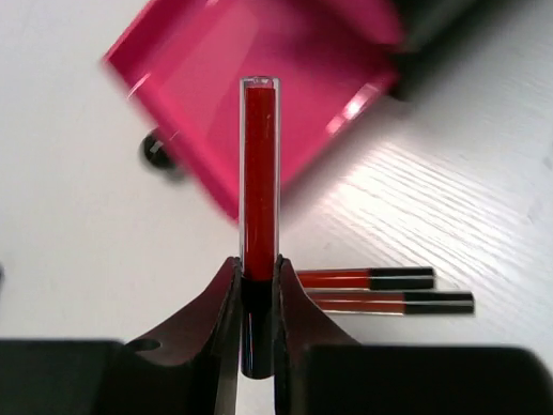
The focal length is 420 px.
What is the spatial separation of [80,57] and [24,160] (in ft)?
0.343

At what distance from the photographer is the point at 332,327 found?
86 mm

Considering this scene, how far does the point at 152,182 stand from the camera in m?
0.325

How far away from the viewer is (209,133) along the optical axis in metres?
0.311

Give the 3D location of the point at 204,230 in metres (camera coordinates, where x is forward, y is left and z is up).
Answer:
(0.305, 0.052, -0.017)

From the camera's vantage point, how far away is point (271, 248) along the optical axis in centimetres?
13.3

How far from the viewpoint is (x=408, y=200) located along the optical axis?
0.870 ft

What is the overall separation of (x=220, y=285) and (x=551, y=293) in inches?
8.23

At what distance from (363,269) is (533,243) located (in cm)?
9.9

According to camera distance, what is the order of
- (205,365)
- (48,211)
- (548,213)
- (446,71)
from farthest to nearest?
(48,211), (446,71), (548,213), (205,365)

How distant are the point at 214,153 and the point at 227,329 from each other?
0.775 feet

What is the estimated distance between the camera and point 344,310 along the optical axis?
0.261 meters

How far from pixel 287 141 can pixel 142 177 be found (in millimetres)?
121

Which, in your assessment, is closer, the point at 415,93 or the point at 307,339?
the point at 307,339

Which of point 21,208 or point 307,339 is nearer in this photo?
point 307,339

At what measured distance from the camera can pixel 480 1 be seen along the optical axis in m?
0.222

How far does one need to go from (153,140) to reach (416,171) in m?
0.178

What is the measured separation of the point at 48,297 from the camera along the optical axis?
0.338m

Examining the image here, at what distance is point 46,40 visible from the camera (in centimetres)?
38.6

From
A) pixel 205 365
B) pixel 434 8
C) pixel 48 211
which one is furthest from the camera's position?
pixel 48 211

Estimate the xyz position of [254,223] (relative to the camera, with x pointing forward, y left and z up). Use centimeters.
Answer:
(13.1, 0.7, -0.5)

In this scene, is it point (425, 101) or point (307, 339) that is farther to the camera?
point (425, 101)

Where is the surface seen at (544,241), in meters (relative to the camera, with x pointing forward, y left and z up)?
(0.238, -0.155, -0.019)
